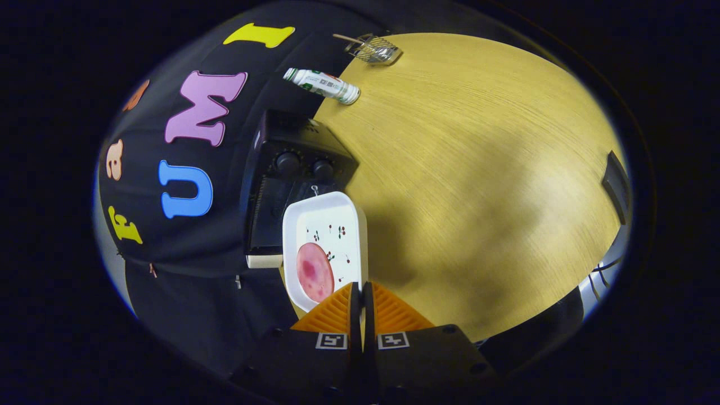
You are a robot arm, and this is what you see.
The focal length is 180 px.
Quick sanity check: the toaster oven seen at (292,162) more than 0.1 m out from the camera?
Yes.

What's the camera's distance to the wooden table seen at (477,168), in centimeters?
Around 19 cm.

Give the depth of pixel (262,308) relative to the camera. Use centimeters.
About 76 cm.

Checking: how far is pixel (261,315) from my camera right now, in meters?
Estimated at 0.72 m.

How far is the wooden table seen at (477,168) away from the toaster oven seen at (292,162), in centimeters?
Approximately 26 cm.

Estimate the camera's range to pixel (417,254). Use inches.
About 10 in.

